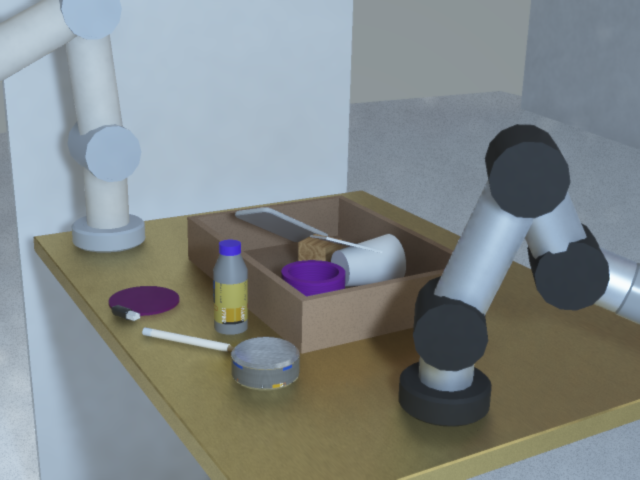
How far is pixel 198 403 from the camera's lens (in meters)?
1.048

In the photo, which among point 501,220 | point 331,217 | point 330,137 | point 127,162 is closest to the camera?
point 501,220

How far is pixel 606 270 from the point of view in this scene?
0.985 m

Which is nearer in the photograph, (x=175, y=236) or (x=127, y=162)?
(x=127, y=162)

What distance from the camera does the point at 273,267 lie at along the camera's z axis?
1467 mm

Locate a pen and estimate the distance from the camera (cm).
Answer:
(187, 339), 119.1 cm

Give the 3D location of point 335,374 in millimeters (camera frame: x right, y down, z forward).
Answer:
(20, 170, 1125)

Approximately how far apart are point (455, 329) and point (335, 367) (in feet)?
0.720

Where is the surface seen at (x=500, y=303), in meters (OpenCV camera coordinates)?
(0.275, 0.097, 1.354)

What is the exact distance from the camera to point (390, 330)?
1244 mm

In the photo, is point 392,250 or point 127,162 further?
point 127,162

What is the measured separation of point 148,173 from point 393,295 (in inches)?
28.40

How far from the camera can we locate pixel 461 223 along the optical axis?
3972 mm

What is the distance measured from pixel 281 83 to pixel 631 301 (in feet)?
3.395

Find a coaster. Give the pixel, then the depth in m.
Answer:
(146, 299), 1.327 m

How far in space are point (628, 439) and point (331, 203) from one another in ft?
3.903

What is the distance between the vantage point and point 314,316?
1.170 meters

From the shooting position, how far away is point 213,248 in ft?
4.584

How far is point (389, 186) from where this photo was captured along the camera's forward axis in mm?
4523
